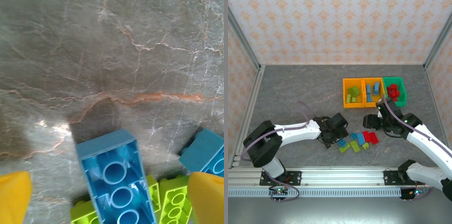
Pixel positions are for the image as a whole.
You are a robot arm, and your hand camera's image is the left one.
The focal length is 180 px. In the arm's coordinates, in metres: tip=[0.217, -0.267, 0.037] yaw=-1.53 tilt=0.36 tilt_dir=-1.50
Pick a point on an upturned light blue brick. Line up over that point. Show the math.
Upturned light blue brick: pixel (111, 179)
Spot straight below the gripper: (107, 175)
Gap right in the picture ≈ 0.002 m
Gap up in the picture ≈ -0.003 m
Picture right, in the arm's axes = (cos(yaw), sin(yaw)) = (cos(-1.53), sin(-1.53)) = (0.041, -0.999)
Picture up, in the arm's axes = (-sin(yaw), cos(yaw)) = (0.999, 0.041)
Move = gap right * picture right + gap up * picture up = 0.002 * (0.041, -0.999) + (-0.003) * (0.999, 0.041) = (-0.003, -0.002) m
New position = tip + move = (0.217, -0.267) + (-0.003, -0.002) = (0.214, -0.269) m
Length of the move = sqrt((-0.003)^2 + (-0.002)^2) = 0.004 m
Lined up to begin with (within 0.02 m)? 0.004 < 0.02, so yes
